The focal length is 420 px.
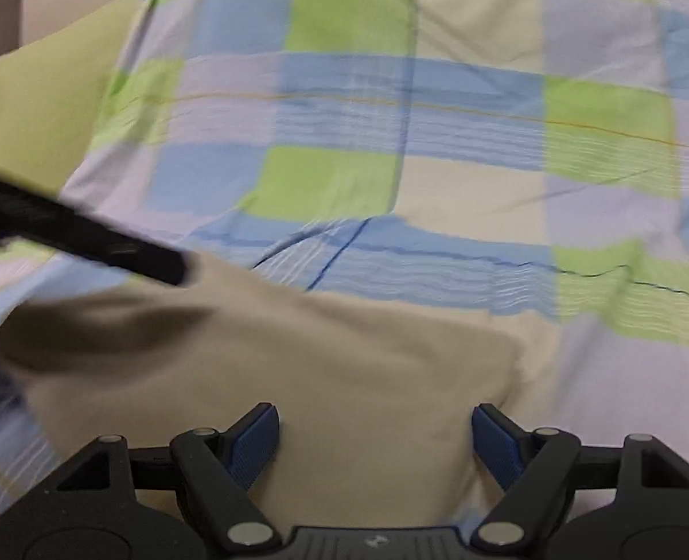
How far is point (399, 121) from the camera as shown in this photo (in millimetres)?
517

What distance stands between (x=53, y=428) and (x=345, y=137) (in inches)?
18.23

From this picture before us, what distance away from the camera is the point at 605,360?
19.8 cm

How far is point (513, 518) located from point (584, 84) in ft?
1.844

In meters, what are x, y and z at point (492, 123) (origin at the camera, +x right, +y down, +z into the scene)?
(0.181, -0.198, 0.487)

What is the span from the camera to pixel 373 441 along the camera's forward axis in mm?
150

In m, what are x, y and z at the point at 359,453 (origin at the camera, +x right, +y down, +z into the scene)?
(0.005, 0.060, 0.139)

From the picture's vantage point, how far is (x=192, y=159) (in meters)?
0.556

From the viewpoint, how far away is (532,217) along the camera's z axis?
1.380ft

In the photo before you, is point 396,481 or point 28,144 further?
point 28,144

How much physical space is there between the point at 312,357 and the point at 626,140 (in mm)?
474

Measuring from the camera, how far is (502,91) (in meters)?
0.485

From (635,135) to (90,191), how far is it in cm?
74.5

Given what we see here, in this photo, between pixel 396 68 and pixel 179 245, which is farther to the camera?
pixel 396 68

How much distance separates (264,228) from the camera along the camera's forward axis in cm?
40.7

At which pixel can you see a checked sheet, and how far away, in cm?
[444,128], 50.3 cm

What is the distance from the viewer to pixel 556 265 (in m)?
0.305
